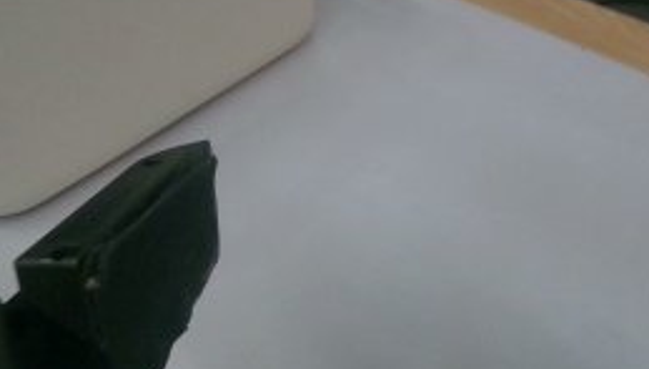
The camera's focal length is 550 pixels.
Q: Does the camera see the point at (x=53, y=242) from a shorter distance than the point at (x=429, y=86)? Reply YES or NO.
A: YES.
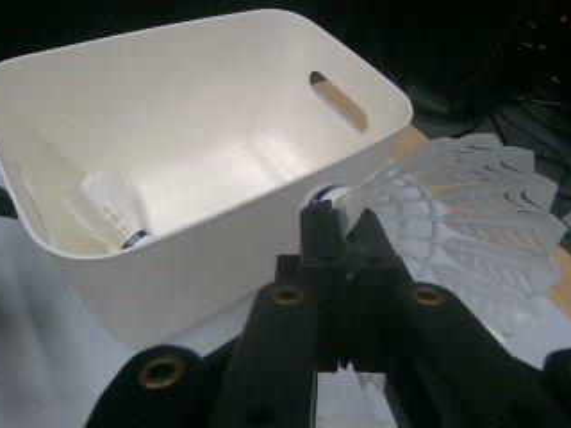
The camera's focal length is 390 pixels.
Q: Does the camera see the point at (x=430, y=82) from a shorter distance than the point at (x=289, y=136)? Reply YES or NO.
A: NO.
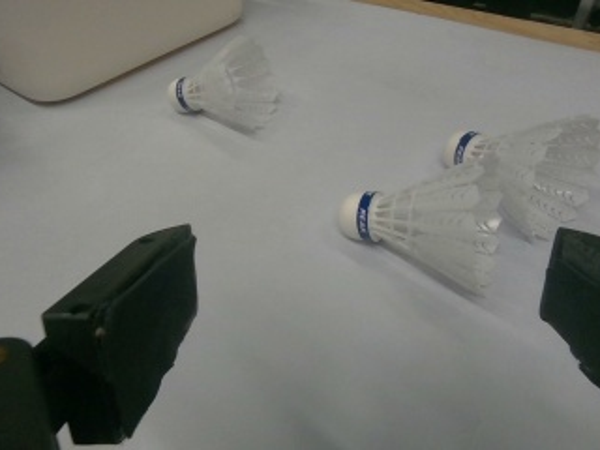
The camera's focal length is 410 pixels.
Q: Does the camera see the point at (x=126, y=269) from a shorter distance than the point at (x=214, y=284)? Reply YES or NO.
A: YES.
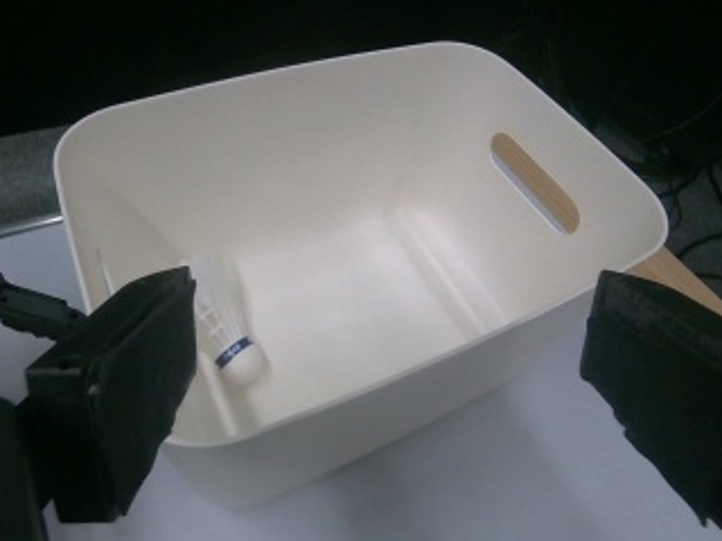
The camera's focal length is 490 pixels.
Q: Does the camera see the point at (x=714, y=217) from a shorter distance than the point at (x=73, y=280)? Reply YES or NO.
A: NO.
